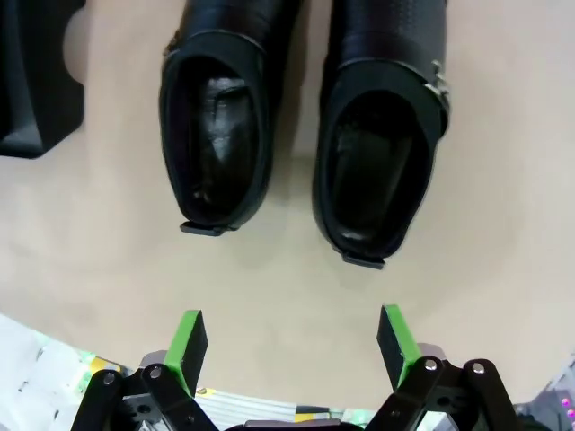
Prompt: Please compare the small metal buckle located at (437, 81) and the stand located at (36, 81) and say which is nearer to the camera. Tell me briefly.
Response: Going with the small metal buckle.

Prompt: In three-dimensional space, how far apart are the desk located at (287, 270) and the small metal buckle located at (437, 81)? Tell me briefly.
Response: Estimated: 21.8 centimetres.

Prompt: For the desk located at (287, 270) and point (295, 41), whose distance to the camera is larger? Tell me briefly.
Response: The desk located at (287, 270) is the farther one.

